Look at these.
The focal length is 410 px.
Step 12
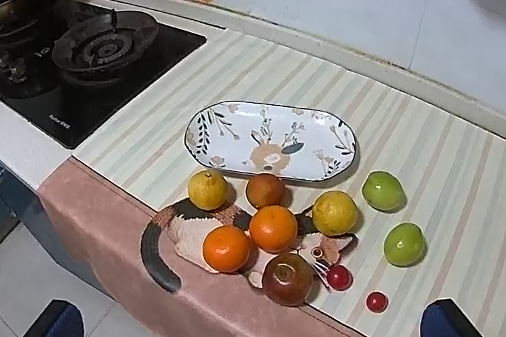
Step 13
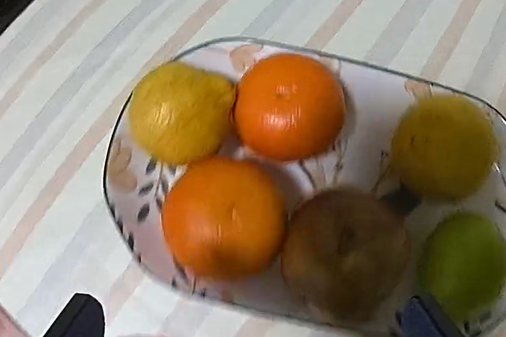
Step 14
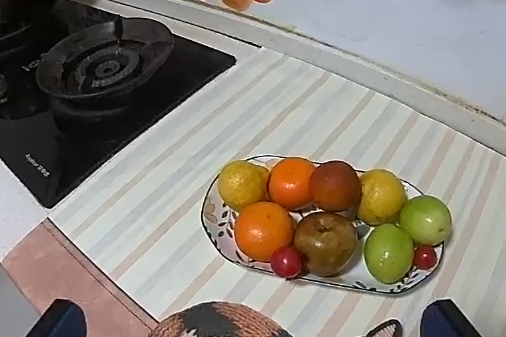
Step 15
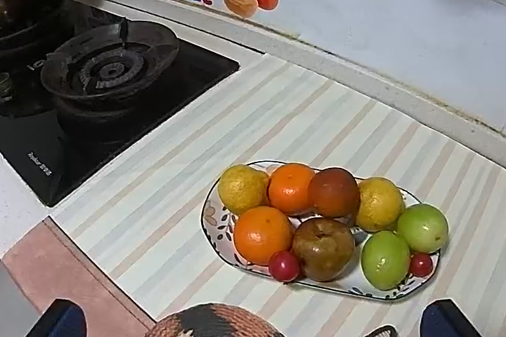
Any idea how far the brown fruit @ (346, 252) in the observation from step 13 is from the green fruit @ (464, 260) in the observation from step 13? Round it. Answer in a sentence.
distance from the brown fruit @ (346, 252) in the observation from step 13 to the green fruit @ (464, 260) in the observation from step 13 is roughly 7 cm
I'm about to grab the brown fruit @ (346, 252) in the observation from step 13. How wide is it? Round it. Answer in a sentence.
To grasp the brown fruit @ (346, 252) in the observation from step 13, the gripper must open about 6 cm.
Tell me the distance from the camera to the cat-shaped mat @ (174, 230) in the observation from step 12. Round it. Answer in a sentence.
From the lens, the cat-shaped mat @ (174, 230) in the observation from step 12 is about 59 cm away.
